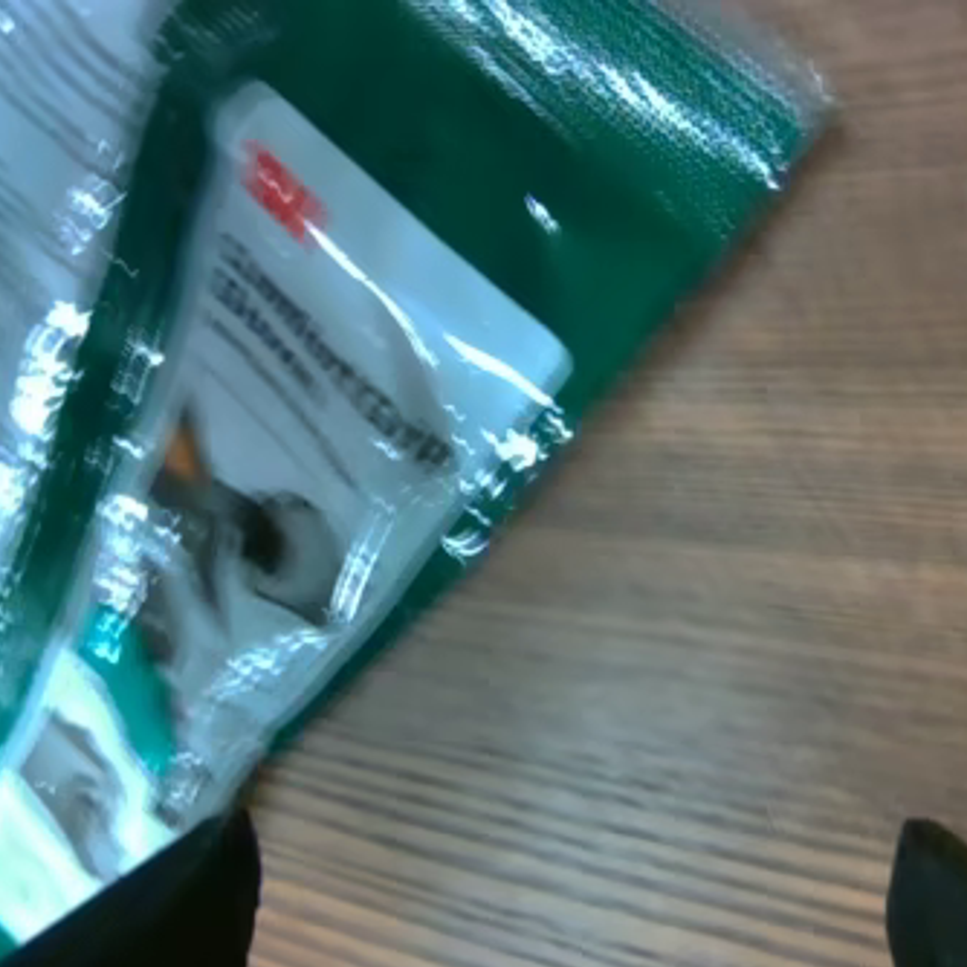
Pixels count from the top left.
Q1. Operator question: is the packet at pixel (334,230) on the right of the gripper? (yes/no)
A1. no

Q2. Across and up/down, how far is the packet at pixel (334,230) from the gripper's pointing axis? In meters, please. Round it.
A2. left: 0.04 meters; up: 0.05 meters

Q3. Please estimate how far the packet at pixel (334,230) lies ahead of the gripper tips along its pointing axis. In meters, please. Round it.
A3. 0.08 meters

